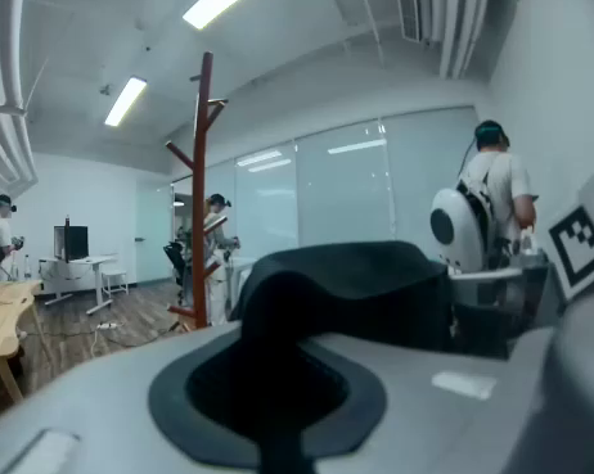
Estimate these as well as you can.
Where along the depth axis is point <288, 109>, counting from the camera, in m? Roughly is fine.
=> ~2.6 m.
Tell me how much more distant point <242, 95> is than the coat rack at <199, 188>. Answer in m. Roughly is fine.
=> ~2.5 m.
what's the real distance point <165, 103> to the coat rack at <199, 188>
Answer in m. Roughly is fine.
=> ~3.6 m.
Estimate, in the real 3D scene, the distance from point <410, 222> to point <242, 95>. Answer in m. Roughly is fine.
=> ~3.4 m.
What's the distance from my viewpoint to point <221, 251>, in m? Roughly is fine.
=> ~2.1 m.
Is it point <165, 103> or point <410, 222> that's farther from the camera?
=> Point <165, 103>.
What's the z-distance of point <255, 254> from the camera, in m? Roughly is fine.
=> ~2.9 m.
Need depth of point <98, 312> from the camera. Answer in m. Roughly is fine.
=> ~1.8 m.
